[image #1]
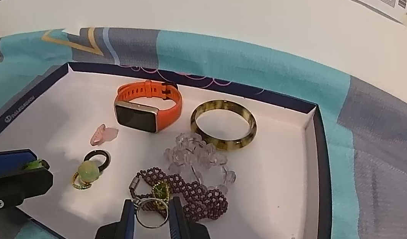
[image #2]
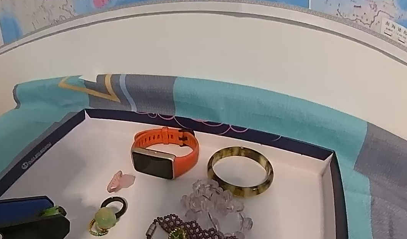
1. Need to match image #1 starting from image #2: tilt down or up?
down
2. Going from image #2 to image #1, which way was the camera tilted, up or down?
down
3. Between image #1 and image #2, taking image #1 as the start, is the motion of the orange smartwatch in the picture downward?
yes
